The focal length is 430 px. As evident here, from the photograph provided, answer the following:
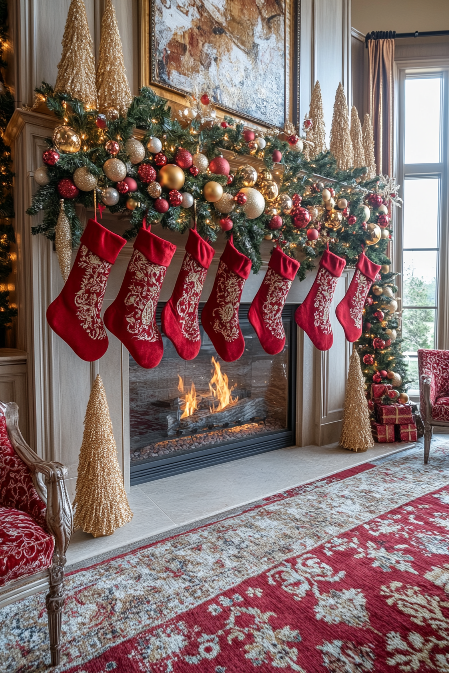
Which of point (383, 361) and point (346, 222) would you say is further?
point (383, 361)

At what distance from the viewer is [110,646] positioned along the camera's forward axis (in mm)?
1462

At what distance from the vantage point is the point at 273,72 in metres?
3.13

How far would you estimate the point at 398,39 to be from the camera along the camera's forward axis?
438 cm

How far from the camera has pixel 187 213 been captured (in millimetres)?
2348

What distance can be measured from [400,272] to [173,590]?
12.9 ft

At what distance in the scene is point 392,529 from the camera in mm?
2221

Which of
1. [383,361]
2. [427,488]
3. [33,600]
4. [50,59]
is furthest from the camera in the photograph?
[383,361]

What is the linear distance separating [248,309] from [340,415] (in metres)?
1.29

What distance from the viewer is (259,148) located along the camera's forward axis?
101 inches

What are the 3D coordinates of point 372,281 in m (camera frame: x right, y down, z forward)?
(1.14, -0.42, 3.29)

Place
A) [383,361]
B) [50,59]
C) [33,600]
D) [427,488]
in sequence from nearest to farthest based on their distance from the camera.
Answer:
[33,600], [50,59], [427,488], [383,361]

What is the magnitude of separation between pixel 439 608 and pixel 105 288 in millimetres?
2035

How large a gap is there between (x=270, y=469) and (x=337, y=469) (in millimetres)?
478

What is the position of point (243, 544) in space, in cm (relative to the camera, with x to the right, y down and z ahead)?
(9, 101, 209)

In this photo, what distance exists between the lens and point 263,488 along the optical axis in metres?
2.71

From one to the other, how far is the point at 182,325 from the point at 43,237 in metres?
0.82

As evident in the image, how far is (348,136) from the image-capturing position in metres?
3.21

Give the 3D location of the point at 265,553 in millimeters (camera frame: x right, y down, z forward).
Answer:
(192, 1018, 2008)

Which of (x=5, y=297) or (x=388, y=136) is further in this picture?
(x=388, y=136)

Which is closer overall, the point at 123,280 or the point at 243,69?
the point at 123,280

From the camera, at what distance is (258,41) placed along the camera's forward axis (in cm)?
304

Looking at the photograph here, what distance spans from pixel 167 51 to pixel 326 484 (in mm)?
2874
